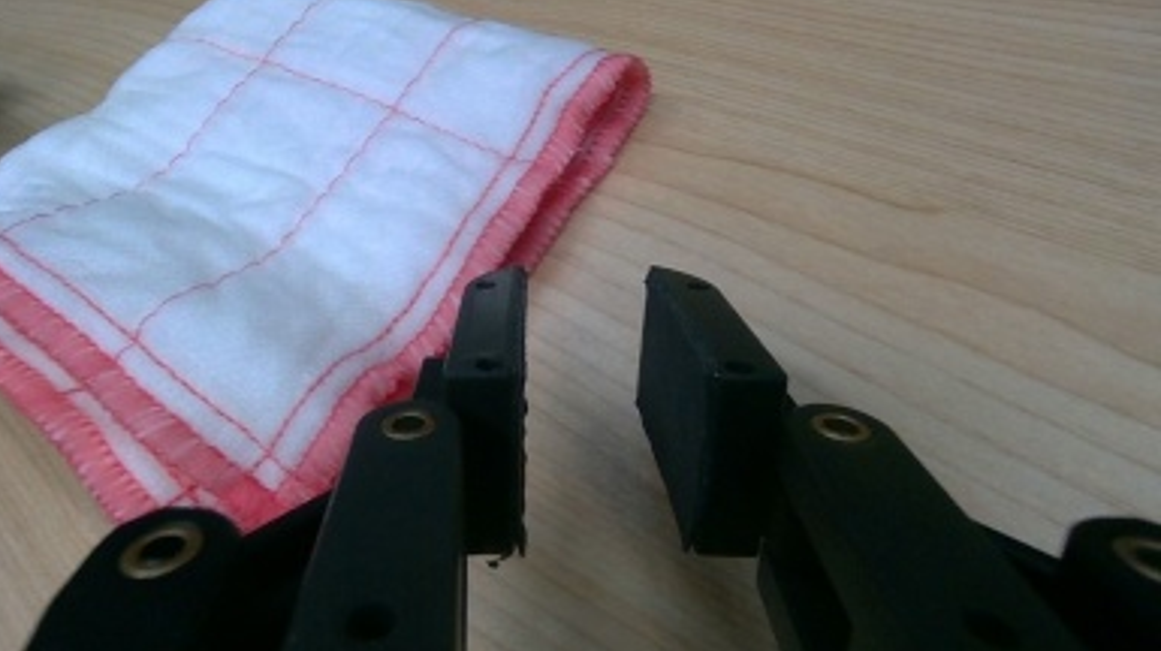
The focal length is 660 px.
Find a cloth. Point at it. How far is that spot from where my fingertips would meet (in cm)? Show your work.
Where the fingertips would meet: at (572, 333), depth: about 11.2 cm
Cloth: at (191, 275), depth: about 14.0 cm
Ahead = object depth - fingertip depth = 14.0 - 11.2 = 2.8 cm
Right of the fingertips: about -7.9 cm
Down from the fingertips: about -1.1 cm
Total distance = sqrt(ahead^2 + right^2 + down^2) = sqrt(2.8^2 + (-7.9)^2 + (-1.1)^2) = 8.5 cm
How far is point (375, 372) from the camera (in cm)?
12.6
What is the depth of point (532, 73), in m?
0.154
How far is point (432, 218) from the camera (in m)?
0.142
